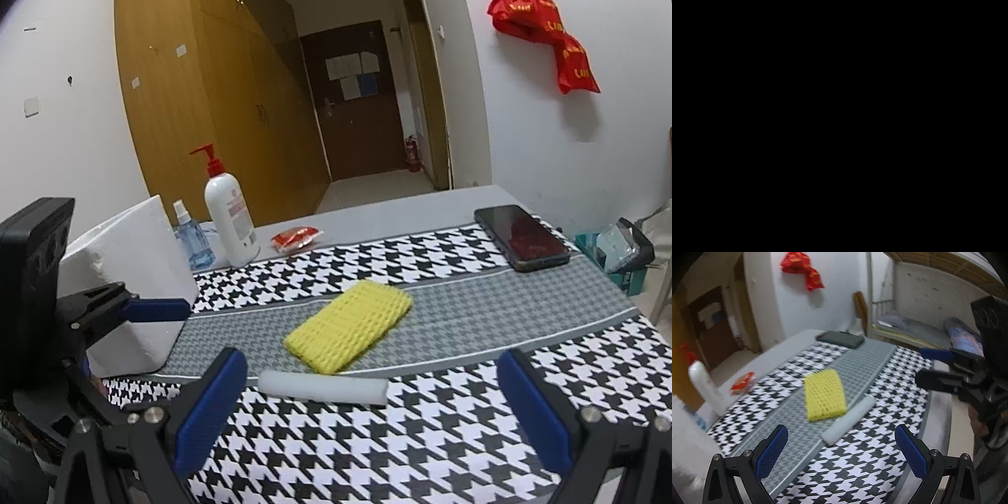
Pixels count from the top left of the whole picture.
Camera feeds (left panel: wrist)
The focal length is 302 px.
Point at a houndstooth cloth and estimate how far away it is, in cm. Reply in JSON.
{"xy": [352, 445], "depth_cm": 17.5}
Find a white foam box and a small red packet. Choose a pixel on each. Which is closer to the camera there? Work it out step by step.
White foam box: pixel (130, 273), depth ≈ 24.7 cm
Small red packet: pixel (295, 239), depth ≈ 44.0 cm
Compare the depths: 24.7 < 44.0
Closer: white foam box
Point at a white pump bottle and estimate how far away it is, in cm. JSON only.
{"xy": [229, 220], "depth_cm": 41.1}
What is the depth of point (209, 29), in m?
1.086
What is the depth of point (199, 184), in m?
1.396
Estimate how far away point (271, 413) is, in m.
0.207
